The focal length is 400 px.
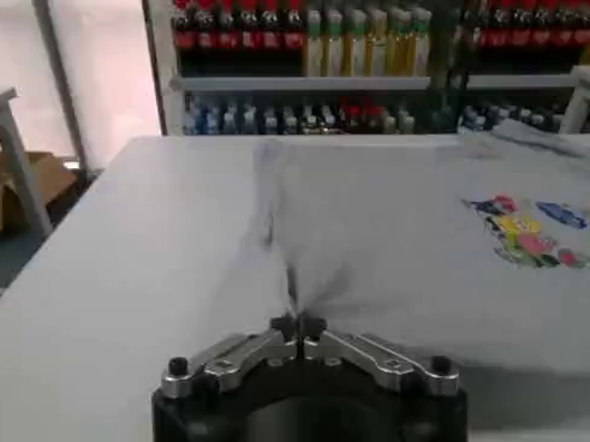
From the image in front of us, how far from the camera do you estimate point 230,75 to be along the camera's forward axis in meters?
1.333

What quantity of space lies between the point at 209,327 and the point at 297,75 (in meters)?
1.191

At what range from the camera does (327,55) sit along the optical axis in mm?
1338

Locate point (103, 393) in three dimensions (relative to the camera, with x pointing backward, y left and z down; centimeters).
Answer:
(-27.0, 13.5, 12.2)

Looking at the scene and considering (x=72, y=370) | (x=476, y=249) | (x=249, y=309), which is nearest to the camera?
(x=72, y=370)

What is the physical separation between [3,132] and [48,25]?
1.031m

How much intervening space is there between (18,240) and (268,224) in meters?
1.698

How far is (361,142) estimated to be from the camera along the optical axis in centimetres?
70.0

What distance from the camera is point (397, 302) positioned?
13.47 inches

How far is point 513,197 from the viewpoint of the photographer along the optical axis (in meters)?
0.524

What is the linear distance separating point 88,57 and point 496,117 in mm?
1780

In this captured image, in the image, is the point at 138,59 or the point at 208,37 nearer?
the point at 208,37

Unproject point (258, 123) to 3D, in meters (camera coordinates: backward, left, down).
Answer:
(-1.462, 0.135, -0.360)

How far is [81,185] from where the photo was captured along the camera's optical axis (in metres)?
2.071

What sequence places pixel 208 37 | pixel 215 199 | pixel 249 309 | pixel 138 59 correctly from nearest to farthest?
1. pixel 249 309
2. pixel 215 199
3. pixel 208 37
4. pixel 138 59

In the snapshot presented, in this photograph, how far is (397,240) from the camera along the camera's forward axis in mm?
430

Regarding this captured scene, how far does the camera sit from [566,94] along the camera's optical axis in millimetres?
1615

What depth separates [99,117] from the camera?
1.955 metres

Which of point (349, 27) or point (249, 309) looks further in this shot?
point (349, 27)

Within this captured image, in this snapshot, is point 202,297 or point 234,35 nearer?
point 202,297

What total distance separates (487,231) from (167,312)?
1.150 ft

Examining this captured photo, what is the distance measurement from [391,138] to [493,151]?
6.45 inches

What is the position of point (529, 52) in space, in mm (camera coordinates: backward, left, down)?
(-1404, -801, -578)
